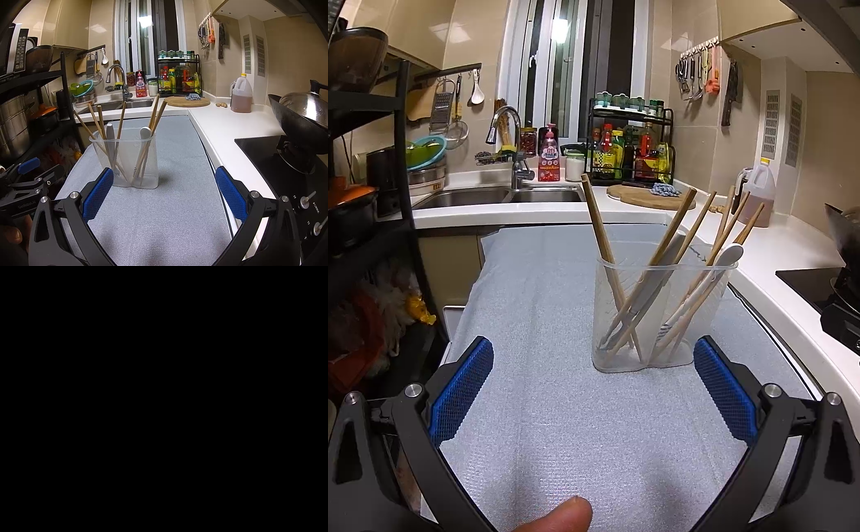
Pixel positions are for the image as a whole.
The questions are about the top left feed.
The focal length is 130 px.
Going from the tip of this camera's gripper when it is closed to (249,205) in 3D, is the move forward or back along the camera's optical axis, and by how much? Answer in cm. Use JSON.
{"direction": "back", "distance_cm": 7.1}

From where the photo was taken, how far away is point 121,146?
253 millimetres

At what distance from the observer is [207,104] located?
2.702ft

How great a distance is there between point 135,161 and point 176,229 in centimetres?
17.7

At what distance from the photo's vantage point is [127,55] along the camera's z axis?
118.0cm

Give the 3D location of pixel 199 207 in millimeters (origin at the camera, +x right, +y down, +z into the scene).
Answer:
(82, 168, 243)

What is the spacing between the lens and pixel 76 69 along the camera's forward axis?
3.439 feet

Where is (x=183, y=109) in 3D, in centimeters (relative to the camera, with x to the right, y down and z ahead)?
(11.7, -14.8, 74.3)

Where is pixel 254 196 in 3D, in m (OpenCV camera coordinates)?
(0.061, 0.042, 0.061)

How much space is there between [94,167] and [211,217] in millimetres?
389

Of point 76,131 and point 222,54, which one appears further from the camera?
point 76,131

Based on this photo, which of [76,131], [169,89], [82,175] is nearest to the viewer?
[82,175]

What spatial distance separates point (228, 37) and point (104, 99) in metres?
1.331

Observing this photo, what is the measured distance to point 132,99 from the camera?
1.169 metres

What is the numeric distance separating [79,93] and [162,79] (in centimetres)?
82.0

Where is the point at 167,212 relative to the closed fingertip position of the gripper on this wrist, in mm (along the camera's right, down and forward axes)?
(8, 138, 113)

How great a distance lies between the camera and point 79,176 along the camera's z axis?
13.26 inches

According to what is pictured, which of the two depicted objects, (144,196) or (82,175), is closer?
(144,196)

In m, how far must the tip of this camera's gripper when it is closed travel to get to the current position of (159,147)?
0.352

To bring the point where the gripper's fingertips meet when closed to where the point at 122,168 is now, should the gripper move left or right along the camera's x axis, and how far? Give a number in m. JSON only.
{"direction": "left", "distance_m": 0.101}

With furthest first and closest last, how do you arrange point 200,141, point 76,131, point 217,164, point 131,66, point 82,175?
point 131,66
point 76,131
point 200,141
point 82,175
point 217,164

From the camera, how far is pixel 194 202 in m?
0.259

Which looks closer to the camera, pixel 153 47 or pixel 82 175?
pixel 82 175

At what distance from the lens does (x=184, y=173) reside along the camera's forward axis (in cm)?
34.8

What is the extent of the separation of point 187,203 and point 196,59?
3.920 ft

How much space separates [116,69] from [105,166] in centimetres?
118.7

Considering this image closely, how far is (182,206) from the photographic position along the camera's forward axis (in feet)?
0.824
